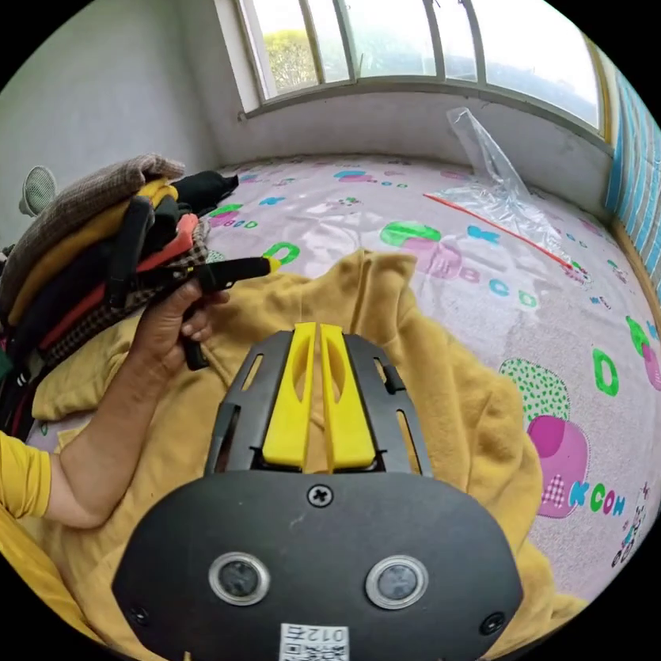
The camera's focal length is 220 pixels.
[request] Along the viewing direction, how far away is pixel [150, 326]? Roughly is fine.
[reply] About 20 cm.
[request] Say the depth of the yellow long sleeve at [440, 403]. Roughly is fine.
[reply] About 20 cm.
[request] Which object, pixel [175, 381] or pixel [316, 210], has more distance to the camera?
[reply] Pixel [316, 210].
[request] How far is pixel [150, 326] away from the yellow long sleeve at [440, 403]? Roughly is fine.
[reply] About 32 cm.
